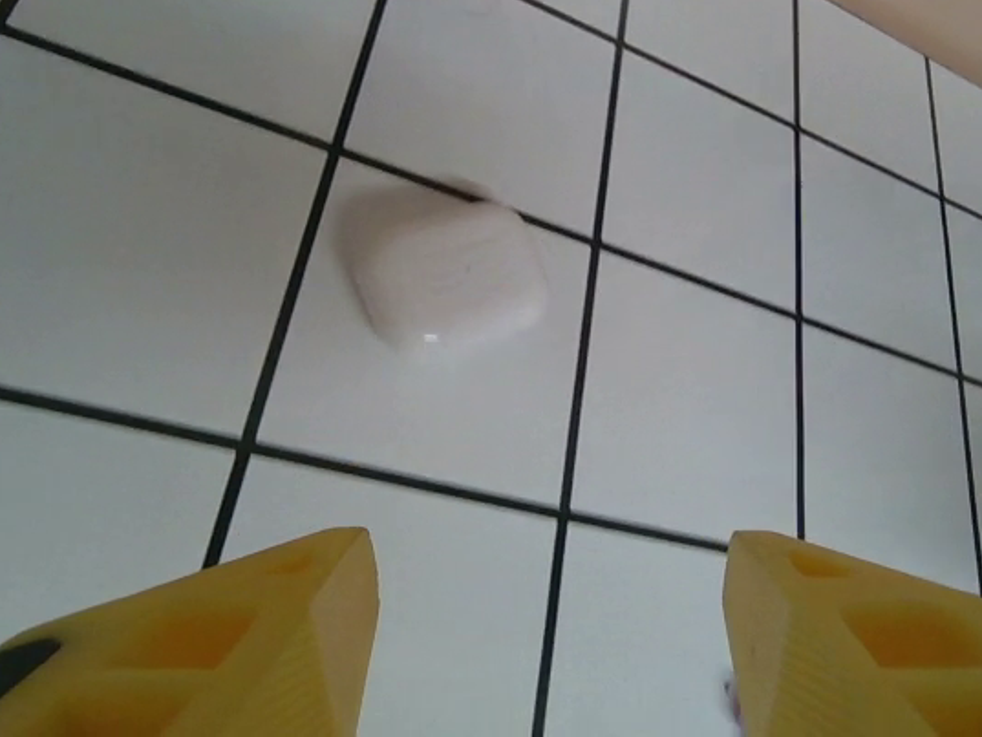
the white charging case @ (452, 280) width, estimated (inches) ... 2.3
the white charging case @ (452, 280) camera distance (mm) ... 225
